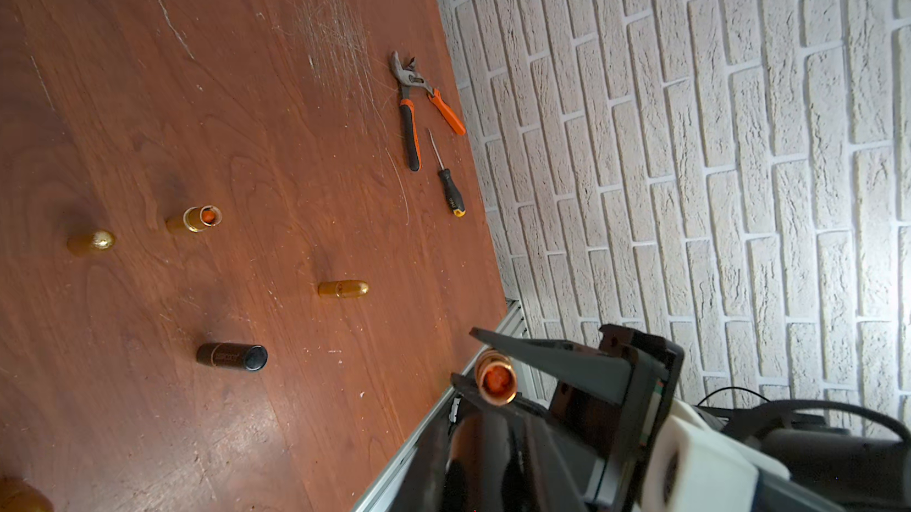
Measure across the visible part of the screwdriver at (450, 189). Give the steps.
True size ≈ 14.0 cm
Edges: (431, 141), (461, 216)
Size in pixels = sqrt((461 - 431)^2 + (216 - 141)^2) = 81 px
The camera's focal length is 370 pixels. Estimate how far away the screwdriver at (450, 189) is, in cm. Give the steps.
Distance = focal length * true size / size in pixels = 370 * 14.0 / 81 = 64.0 cm
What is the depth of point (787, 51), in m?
0.554
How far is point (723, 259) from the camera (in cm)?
67.5
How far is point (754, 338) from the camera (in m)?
0.686
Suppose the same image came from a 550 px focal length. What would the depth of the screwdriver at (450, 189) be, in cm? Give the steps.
Distance = focal length * true size / size in pixels = 550 * 14.0 / 81 = 95.1 cm
